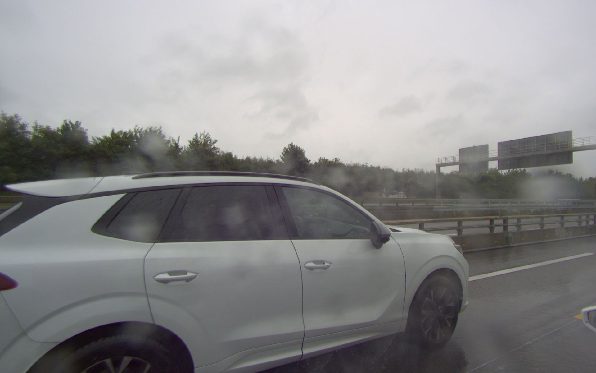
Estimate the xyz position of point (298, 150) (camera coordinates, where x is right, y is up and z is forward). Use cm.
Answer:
(-26, 536, 4486)

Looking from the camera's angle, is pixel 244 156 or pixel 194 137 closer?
pixel 194 137

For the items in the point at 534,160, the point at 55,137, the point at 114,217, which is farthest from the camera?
the point at 534,160

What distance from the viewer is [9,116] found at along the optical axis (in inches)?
1142

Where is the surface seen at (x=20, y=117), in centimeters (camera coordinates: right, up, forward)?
(-2695, 652, 2938)

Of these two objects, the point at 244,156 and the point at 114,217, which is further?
the point at 244,156

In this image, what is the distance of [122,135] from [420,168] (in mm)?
49783

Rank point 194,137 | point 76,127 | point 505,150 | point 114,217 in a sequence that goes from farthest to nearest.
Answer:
point 505,150
point 194,137
point 76,127
point 114,217

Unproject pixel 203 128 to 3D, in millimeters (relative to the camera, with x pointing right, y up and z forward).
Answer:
(-12392, 7324, 38963)

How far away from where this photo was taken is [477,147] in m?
51.1

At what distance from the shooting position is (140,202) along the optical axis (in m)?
1.90

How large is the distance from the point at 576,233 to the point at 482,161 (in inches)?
1708

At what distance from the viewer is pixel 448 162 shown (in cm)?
5421

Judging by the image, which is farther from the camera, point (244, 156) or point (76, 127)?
point (244, 156)

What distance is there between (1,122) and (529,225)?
39.7 metres

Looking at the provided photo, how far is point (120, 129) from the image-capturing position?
34493 mm

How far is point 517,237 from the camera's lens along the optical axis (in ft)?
30.8

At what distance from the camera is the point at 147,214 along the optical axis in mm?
1881

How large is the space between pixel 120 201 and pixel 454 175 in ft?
228

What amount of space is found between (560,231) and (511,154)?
4133 centimetres

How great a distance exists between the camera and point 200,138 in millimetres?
38246

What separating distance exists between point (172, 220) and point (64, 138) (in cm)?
3634

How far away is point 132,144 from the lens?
33375 millimetres
